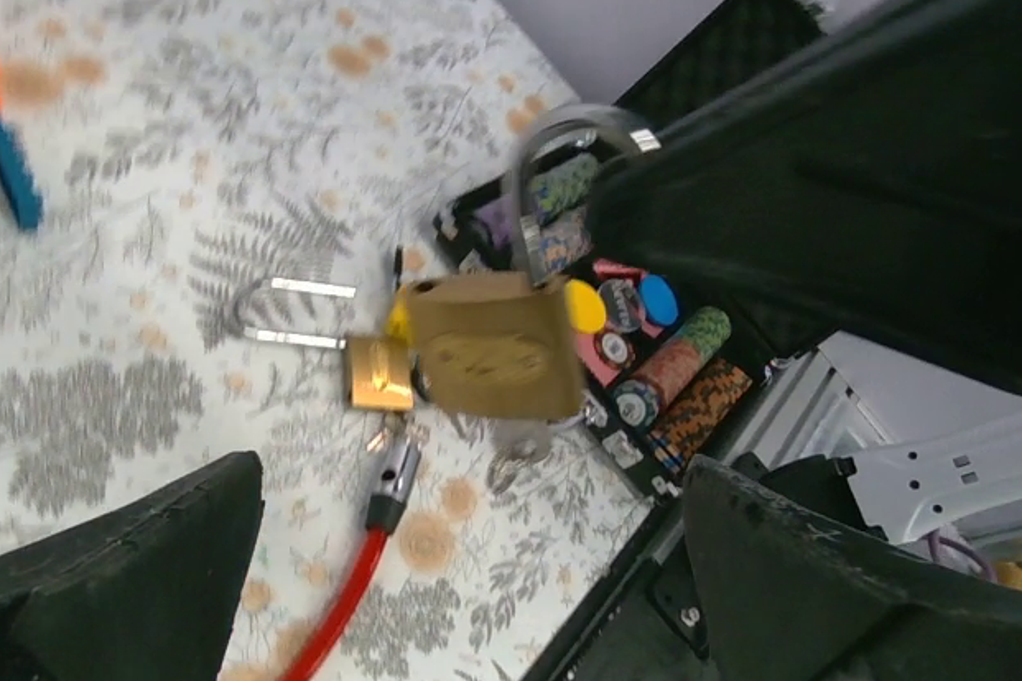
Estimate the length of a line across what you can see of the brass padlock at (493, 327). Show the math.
Physical size ≈ 3.2 cm
Edges: (493, 273), (493, 416)
Apparent size = 416 − 273 = 143 px
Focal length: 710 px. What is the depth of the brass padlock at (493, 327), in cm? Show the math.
Depth = focal length × physical size ÷ apparent size = 710 × 3.2 ÷ 143 = 15.9 cm
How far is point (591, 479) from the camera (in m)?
0.564
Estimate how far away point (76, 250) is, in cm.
44.4
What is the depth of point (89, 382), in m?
0.416
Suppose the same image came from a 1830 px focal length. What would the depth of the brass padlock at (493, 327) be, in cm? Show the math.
Depth = focal length × physical size ÷ apparent size = 1830 × 3.2 ÷ 143 = 41.0 cm
